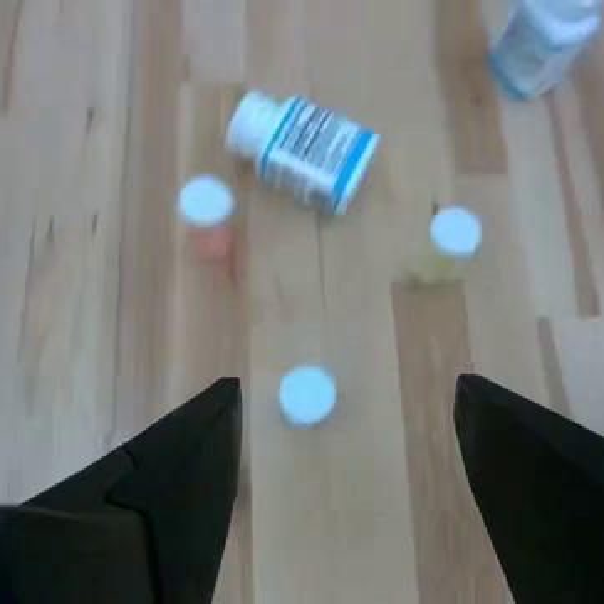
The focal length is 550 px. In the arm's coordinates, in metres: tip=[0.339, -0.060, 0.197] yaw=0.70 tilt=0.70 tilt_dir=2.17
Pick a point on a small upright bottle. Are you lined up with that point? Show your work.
Small upright bottle: pixel (307, 398)
Where the gripper would land, going straight down: (288, 466)
Gap right in the picture: about 0.005 m
Gap up in the picture: about 0.026 m
Picture right, in the arm's axes = (cos(yaw), sin(yaw)) = (cos(0.70), sin(0.70)) = (0.765, 0.644)
Picture up, in the arm's axes = (-sin(yaw), cos(yaw)) = (-0.644, 0.765)
Move = gap right * picture right + gap up * picture up = 0.005 * (0.765, 0.644) + 0.026 * (-0.644, 0.765) = (-0.013, 0.023) m
Goal = tip + move = (0.339, -0.060) + (-0.013, 0.023) = (0.326, -0.037) m
Distance to move = sqrt((-0.013)^2 + 0.023^2) = 0.026 m
Lined up (within 0.02 m)? 0.026 >= 0.02, so no
